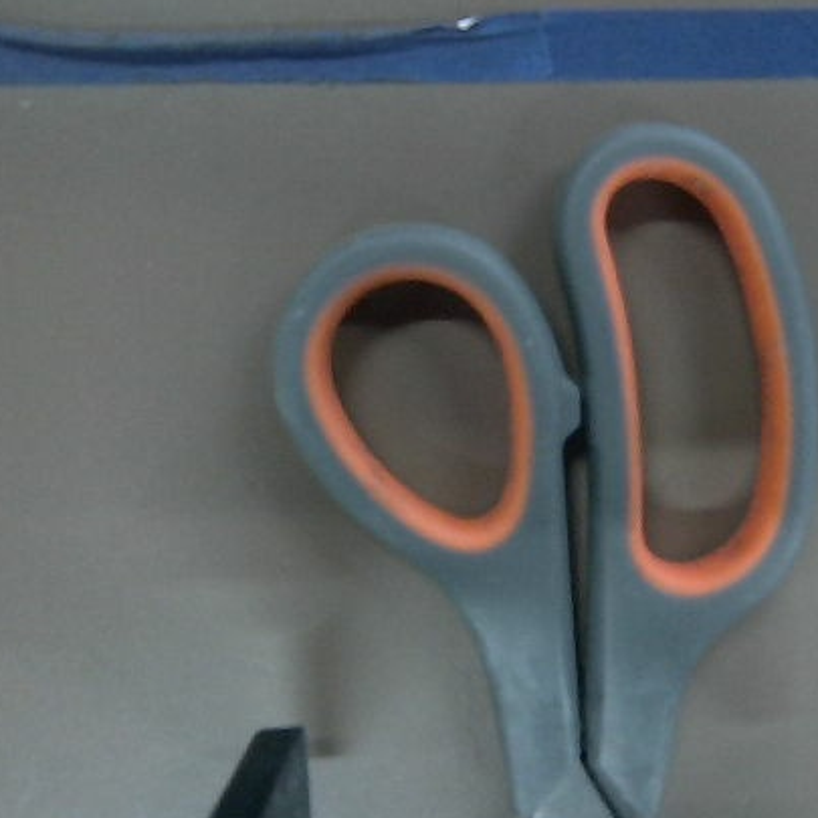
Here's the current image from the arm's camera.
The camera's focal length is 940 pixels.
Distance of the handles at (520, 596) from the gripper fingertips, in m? Roughly 0.034 m.
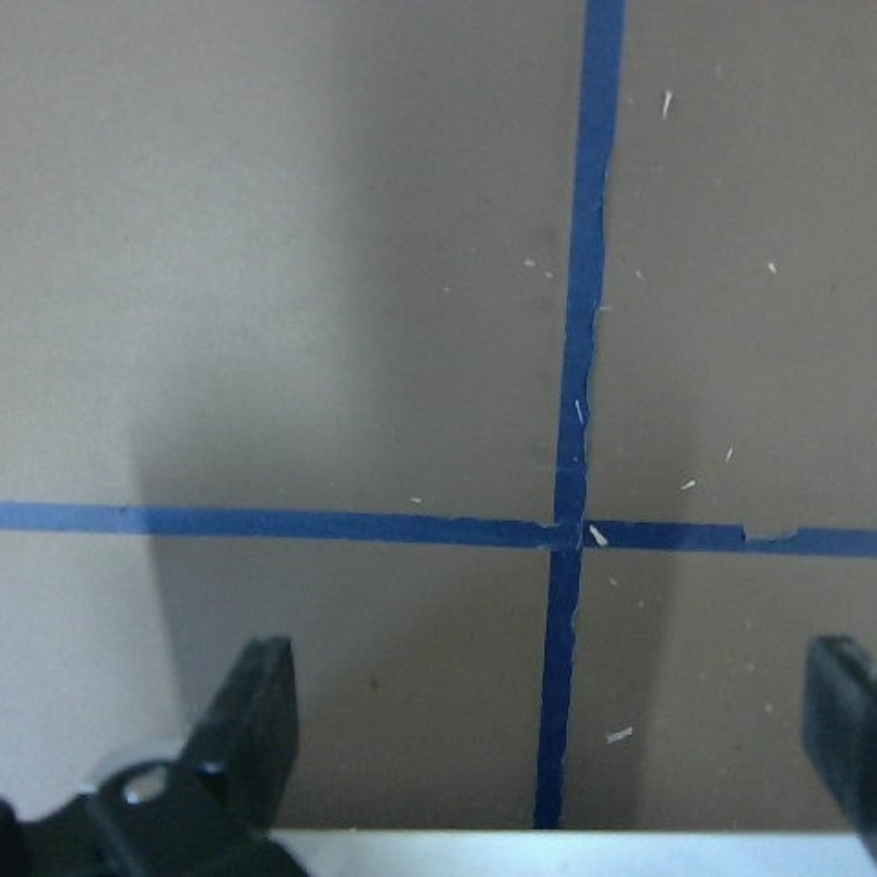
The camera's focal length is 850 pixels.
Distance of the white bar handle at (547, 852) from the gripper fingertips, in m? Roughly 0.118 m.
